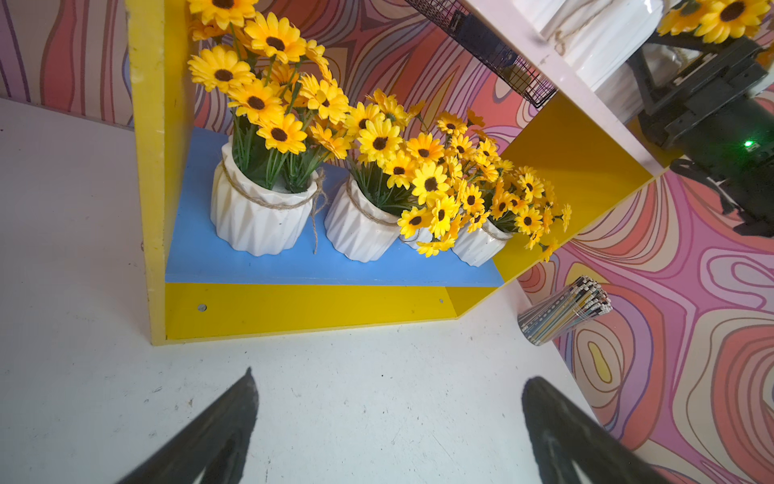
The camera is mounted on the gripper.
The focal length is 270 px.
how far do I still have to push forward to be even with the sunflower pot at pixel (259, 229)
In meters, please. Number only.
0.159
How far is the blue board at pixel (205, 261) from my fingertips? In meters, please. Number only.
0.225
Checking alignment with the sunflower pot at pixel (259, 229): does the arm go left or right?
left
